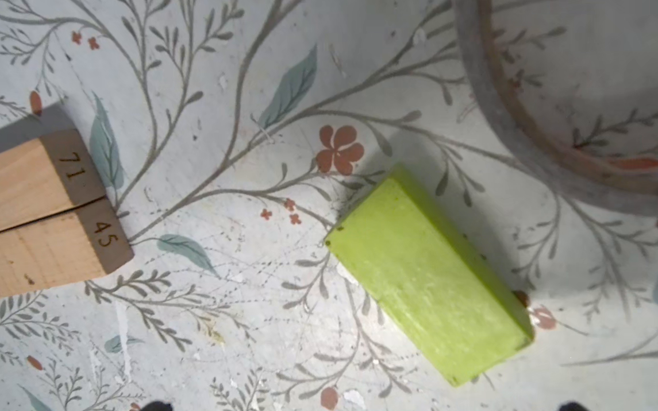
Query: The lime-green bar at pixel column 429, row 278 — depth? Measure in inches. Tell me briefly.
Result: Close to 4.3 in.
Query: At what distance from the camera does the spot at pixel column 445, row 81 appear? Measure in inches. Tell me briefly.
Result: Depth: 4.1 in.
Query: Say the depth of the spot at pixel column 415, row 35. Measure in inches. Answer in a sentence.
Result: It's roughly 4.1 in from the lens.
Query: Calculate the distance from the lime-green bar at pixel column 429, row 278 to the spot at pixel column 391, row 59. Measure in inches. Tell me briefly.
Result: About 2.3 in.
Query: How far are the spot at pixel column 445, row 81 and the spot at pixel column 459, row 156 from each other? Measure in inches. Tell me briefly.
Result: Best guess: 0.8 in.
Query: Guess how far the spot at pixel column 459, row 156 is from the lens. Measure in inches. Tell me briefly.
Result: Maybe 4.3 in.
